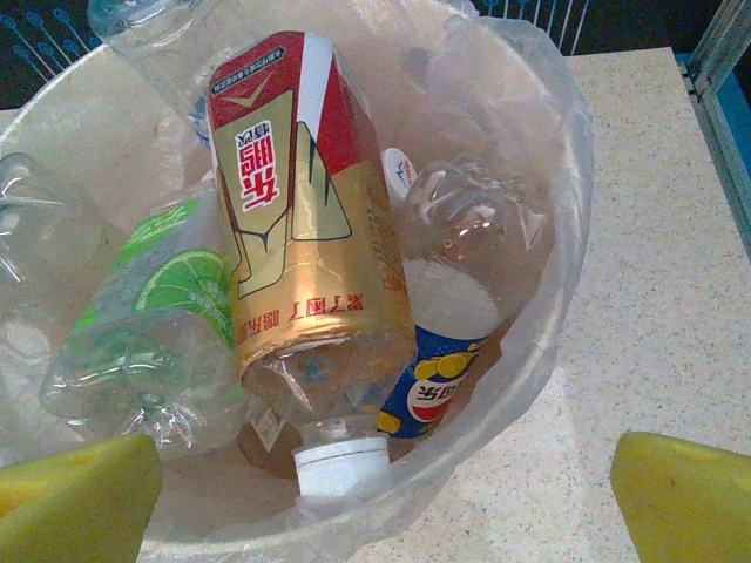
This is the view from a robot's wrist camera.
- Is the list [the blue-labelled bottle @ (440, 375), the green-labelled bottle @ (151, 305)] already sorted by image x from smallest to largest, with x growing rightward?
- No.
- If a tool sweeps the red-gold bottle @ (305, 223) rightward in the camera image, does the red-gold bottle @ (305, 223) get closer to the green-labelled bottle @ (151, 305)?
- No.
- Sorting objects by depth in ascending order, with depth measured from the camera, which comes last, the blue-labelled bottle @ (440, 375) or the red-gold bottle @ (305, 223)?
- The blue-labelled bottle.
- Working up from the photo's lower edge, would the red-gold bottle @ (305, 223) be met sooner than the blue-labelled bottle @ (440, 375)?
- No.
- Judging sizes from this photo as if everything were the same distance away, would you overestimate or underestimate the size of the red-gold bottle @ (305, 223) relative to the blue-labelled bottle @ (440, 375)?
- Overestimate.
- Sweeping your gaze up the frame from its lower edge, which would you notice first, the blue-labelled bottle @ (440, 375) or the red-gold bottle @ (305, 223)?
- The blue-labelled bottle.
